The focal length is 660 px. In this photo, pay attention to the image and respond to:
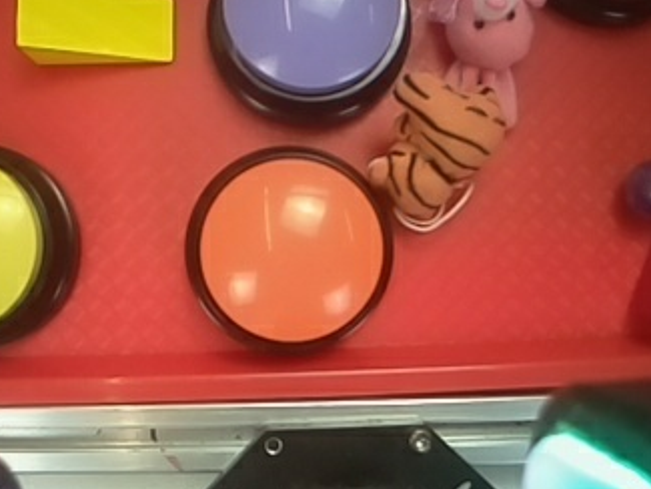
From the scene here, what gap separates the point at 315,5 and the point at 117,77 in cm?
8.9

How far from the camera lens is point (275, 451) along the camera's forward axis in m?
0.257

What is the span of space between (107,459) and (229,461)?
50mm

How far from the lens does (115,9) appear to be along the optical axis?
0.854 feet

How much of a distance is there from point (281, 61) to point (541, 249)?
136 millimetres

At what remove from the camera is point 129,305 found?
0.884 ft

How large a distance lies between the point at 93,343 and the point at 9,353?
0.036 m

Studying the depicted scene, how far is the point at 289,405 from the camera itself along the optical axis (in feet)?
0.875

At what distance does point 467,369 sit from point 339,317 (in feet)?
0.202

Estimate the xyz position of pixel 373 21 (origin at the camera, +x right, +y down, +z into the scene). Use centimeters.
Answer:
(1.8, -8.4, 24.9)

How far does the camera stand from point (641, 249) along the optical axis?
29.1 centimetres

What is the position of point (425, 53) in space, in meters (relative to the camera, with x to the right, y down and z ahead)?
(0.042, -0.080, 0.279)

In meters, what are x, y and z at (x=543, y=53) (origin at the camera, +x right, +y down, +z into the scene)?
(0.095, -0.083, 0.290)

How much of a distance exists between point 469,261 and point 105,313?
15.4 cm

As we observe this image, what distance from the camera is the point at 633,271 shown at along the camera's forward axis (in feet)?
0.953

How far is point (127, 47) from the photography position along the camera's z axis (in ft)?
0.863

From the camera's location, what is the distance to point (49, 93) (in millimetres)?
270

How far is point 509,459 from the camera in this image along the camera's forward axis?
273mm
